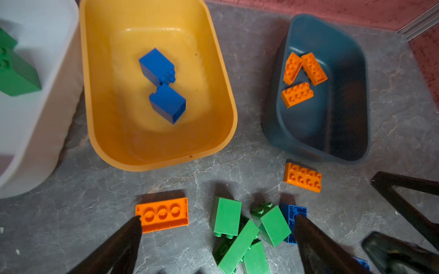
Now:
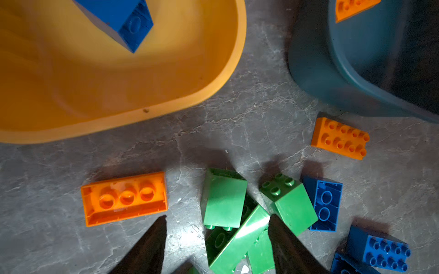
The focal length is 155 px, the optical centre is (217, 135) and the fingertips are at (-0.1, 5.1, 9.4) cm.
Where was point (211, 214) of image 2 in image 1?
[218, 225]
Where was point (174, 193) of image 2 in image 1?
[191, 214]
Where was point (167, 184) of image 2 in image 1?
[188, 207]
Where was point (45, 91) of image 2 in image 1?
[124, 146]
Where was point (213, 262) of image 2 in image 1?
[220, 262]
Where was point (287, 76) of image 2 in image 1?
[263, 137]
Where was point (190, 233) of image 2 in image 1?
[201, 247]
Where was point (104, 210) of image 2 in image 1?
[146, 224]
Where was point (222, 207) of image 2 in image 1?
[226, 219]
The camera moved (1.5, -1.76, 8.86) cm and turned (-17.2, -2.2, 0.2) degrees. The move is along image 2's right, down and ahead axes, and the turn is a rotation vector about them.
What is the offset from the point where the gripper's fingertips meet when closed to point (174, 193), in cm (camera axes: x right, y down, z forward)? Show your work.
Match in image 1: (191, 214)
Lens distortion: small, but non-square pixels can throw off triangulation
Estimated depth ≈ 15.1 cm
Right of the camera ≈ -4.3 cm
Down from the camera ≈ 5.2 cm
From the fingertips = (right, down, depth) − fingertips = (-4.3, 5.2, 15.1) − (-0.1, 5.1, 9.4) = (-4.2, 0.1, 5.7) cm
Between the fingers? no
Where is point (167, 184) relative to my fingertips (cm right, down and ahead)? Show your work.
Match in image 1: (188, 207)
Lens distortion: small
Corrected for the turn = (188, 207) rotated by (17.2, 2.2, -0.2) degrees = (196, 156)
Disparity in x = 196 − 167 = 29 px
Pixels from centre = 196 − 217 = -21 px
Depth = (focal length × move right − pixels from centre × move ahead) / disparity = (155 × 1.5 − (-21) × 8.86) / 29 = (232.5 − (-186.06)) / 29 = 418.56 / 29 = 14.4 cm
Right of the camera ≈ -4.7 cm
Down from the camera ≈ 4.2 cm
From the fingertips = (right, down, depth) − fingertips = (-4.7, 4.2, 14.4) − (-0.1, 5.1, 9.4) = (-4.6, -0.9, 5.0) cm
Between the fingers? no
